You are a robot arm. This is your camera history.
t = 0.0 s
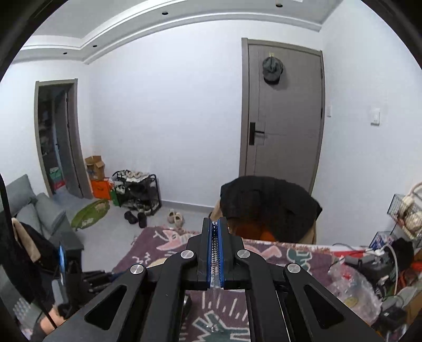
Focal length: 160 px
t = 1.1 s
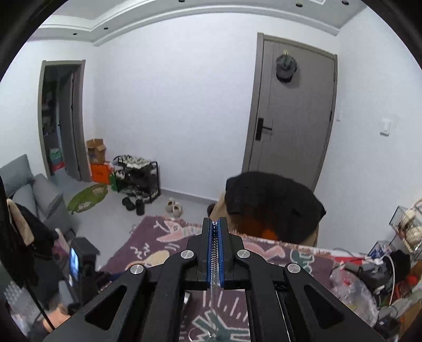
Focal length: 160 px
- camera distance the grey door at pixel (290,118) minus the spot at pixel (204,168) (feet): -1.5
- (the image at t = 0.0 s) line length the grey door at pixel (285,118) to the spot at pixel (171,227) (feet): 5.6
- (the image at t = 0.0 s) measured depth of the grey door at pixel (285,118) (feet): 4.7
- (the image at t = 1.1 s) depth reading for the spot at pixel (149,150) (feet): 6.3
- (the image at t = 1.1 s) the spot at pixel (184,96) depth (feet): 5.1
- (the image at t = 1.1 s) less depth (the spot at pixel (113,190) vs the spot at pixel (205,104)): spot at pixel (205,104)
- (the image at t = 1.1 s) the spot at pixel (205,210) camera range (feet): 6.5
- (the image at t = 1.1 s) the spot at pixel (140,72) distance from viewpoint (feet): 4.9
